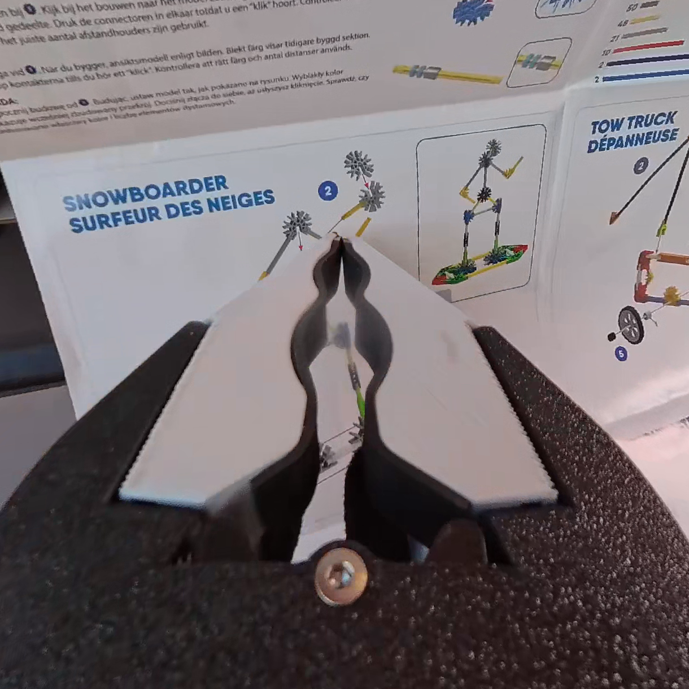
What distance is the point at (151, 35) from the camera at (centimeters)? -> 10.3
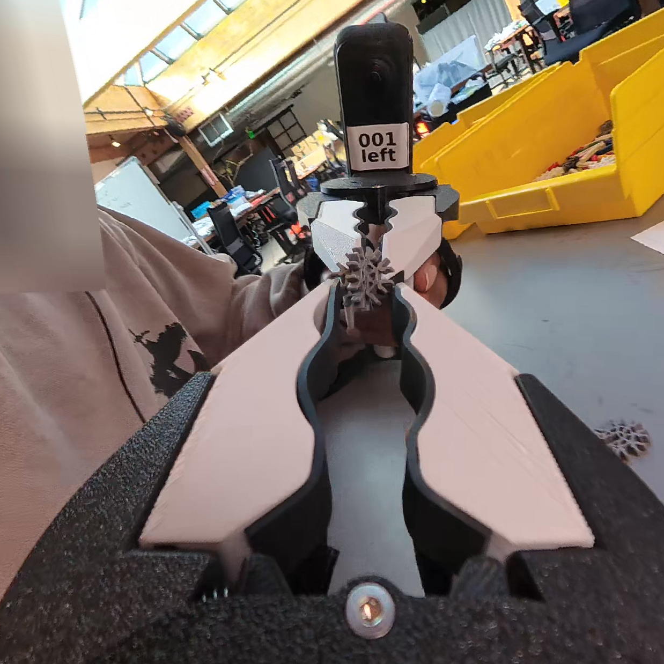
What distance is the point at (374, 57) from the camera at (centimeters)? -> 24.0
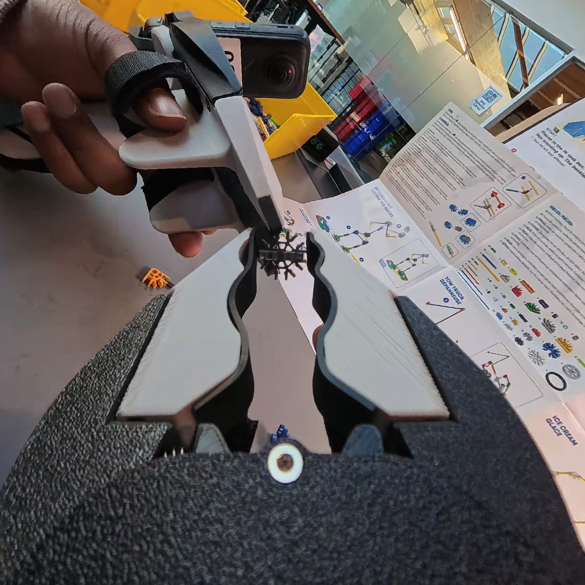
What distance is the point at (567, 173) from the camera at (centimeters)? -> 39.8
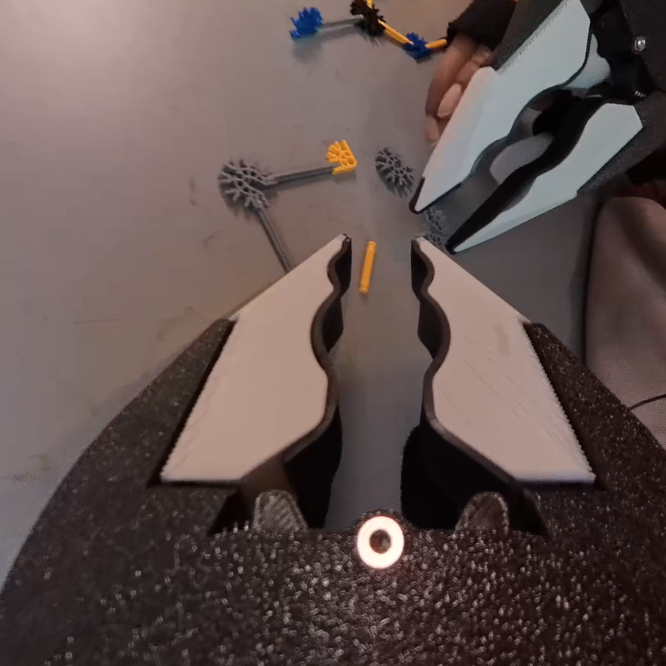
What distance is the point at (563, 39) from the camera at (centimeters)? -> 13.6
